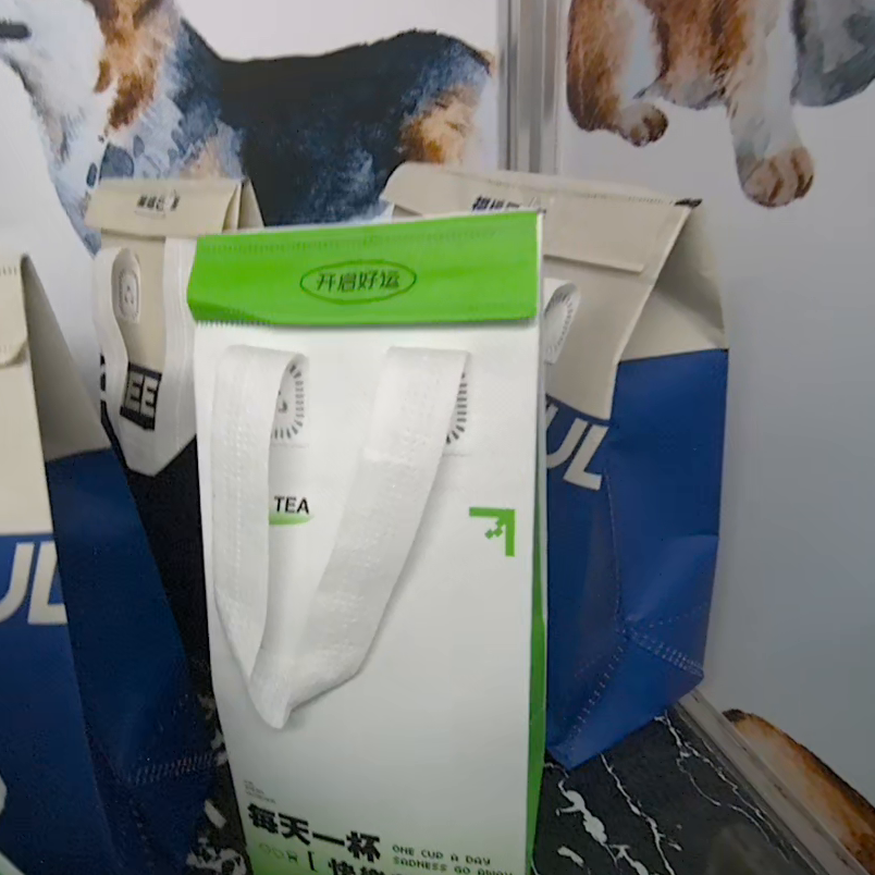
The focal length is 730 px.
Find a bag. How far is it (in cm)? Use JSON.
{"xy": [637, 380], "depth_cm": 31.8}
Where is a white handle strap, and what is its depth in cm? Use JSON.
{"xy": [310, 666], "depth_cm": 25.7}
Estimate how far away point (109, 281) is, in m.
0.386
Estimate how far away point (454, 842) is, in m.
0.279
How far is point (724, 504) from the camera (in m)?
0.409
